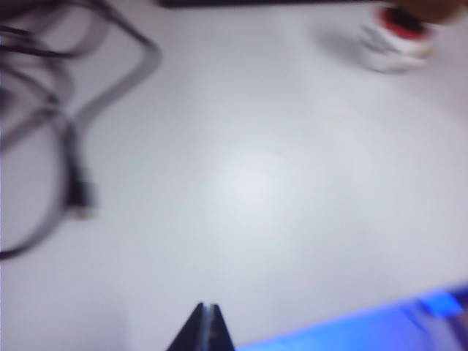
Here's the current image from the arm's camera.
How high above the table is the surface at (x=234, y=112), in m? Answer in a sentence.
Relative to the table, the height of the surface at (x=234, y=112) is 0.000 meters.
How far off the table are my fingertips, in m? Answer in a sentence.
The tool tip's height over the table is 0.081 meters.
